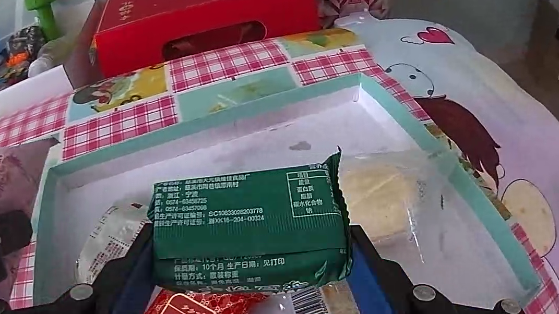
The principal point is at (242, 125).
**How is the green packet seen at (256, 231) positioned relative to the camera? Give its x, y, z in inches, where the axes are x forward, y left, z up.**
(4.1, -0.1, -1.2)

